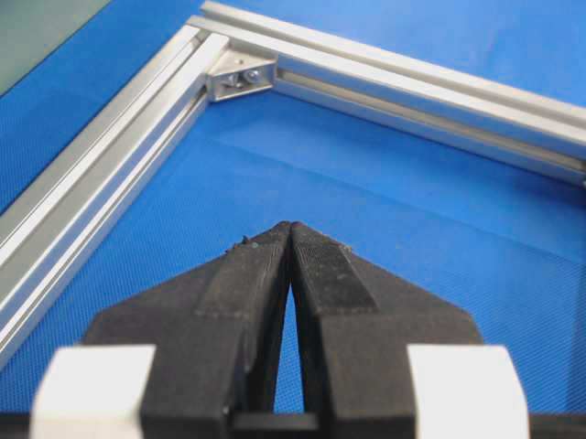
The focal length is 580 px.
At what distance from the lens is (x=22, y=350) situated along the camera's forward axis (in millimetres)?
236

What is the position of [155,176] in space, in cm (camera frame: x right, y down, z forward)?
(-6.7, -2.0, 30.5)

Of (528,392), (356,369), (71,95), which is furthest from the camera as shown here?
(71,95)

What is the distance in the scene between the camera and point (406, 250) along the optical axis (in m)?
0.281

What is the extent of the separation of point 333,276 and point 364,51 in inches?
10.88

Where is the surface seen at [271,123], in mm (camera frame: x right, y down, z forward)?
(-7, -54, 341)

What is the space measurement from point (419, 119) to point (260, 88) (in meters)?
0.097

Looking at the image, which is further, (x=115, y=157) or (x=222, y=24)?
(x=222, y=24)

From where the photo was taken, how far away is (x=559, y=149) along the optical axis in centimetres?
30.5

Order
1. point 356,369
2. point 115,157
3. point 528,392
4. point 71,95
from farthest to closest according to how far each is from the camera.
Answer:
1. point 71,95
2. point 115,157
3. point 528,392
4. point 356,369

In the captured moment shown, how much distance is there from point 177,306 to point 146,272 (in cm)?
19.2

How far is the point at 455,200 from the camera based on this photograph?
0.304 m

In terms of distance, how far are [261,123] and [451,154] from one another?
11.0cm

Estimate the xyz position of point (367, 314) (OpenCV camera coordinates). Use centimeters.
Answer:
(1.1, 1.3, 7.5)

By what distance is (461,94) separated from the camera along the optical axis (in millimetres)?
319

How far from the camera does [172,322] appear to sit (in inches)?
2.88

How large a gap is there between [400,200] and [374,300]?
0.746 ft

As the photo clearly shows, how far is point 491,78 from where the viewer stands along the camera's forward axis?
38.6 centimetres

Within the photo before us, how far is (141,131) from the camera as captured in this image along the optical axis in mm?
290

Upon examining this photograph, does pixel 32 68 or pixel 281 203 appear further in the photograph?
pixel 32 68

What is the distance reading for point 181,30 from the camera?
1.199ft

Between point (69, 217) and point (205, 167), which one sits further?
point (205, 167)
